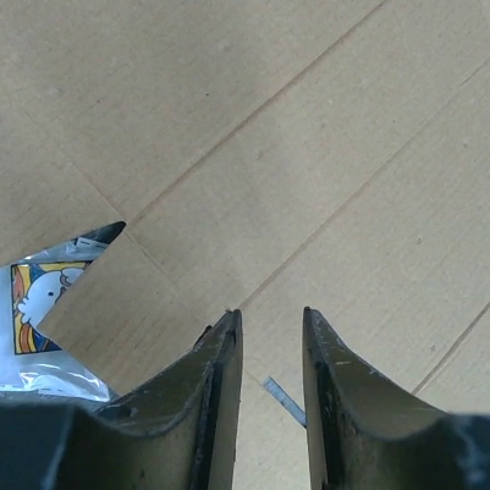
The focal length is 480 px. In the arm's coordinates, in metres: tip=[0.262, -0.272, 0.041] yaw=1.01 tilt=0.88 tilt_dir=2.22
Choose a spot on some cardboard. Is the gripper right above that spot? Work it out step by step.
Cardboard: pixel (307, 137)
Spot straight below the gripper: (238, 309)
Gap right in the image ~ 0.028 m
Gap up in the image ~ 0.065 m
Image right, in the arm's axes = (cos(yaw), sin(yaw)) = (cos(1.01), sin(1.01)) = (0.532, 0.847)
Image up, in the arm's axes = (-sin(yaw), cos(yaw)) = (-0.847, 0.532)
Move = gap right * image right + gap up * image up = 0.028 * (0.532, 0.847) + 0.065 * (-0.847, 0.532) = (-0.040, 0.058) m
Goal = tip + move = (0.262, -0.272) + (-0.040, 0.058) = (0.222, -0.214) m
Distance to move = sqrt((-0.040)**2 + 0.058**2) = 0.070 m
Lined up (within 0.02 m)? 0.070 >= 0.02, so no
